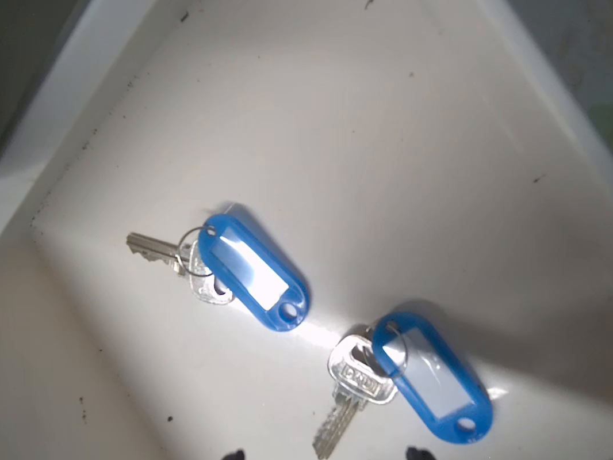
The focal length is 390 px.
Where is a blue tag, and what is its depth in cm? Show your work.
Location: (244, 264)
Edge pixels: (204, 226), (301, 322)
Apparent size = √((301 - 204)² + (322 - 226)²) = 136 px
True size ≈ 4.8 cm
Distance = focal length × true size / apparent size = 390 × 4.8 / 136 = 13.8 cm
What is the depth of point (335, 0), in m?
0.118
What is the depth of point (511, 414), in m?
0.125
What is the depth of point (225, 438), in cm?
16.7
